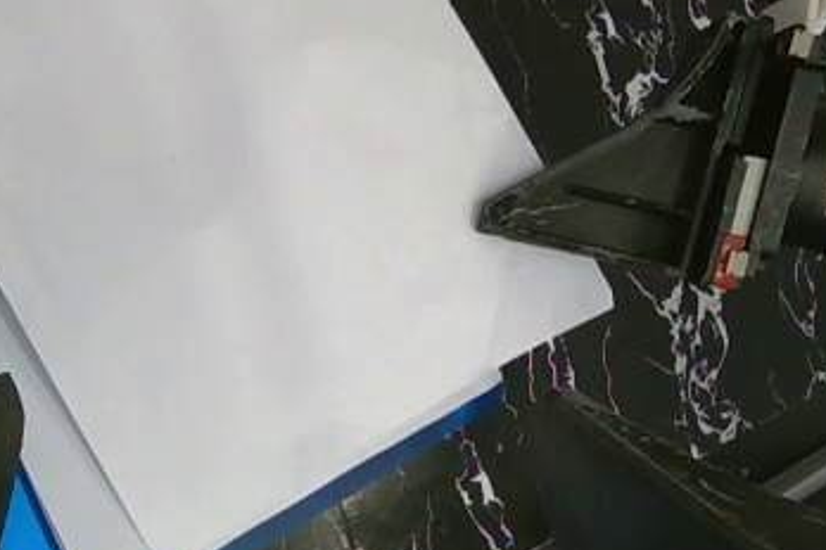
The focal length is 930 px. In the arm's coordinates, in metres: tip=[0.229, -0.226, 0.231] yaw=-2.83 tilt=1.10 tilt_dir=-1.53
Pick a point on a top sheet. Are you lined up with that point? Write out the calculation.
Top sheet: at (207, 114)
Going straight down, the gripper lands at: (6, 429)
Error right in the image ≈ 0.072 m
Error up in the image ≈ 0.130 m
Image right, in the arm's axes = (cos(yaw), sin(yaw)) = (cos(-2.83), sin(-2.83)) = (-0.952, -0.307)
Image up, in the arm's axes = (-sin(yaw), cos(yaw)) = (0.307, -0.952)
Move = error right * image right + error up * image up = 0.072 * (-0.952, -0.307) + 0.130 * (0.307, -0.952) = (-0.029, -0.146) m
Goal = tip + move = (0.229, -0.226) + (-0.029, -0.146) = (0.200, -0.372) m
Distance to move = sqrt((-0.029)^2 + (-0.146)^2) = 0.149 m
Lined up (within 0.02 m)? 0.149 >= 0.02, so no
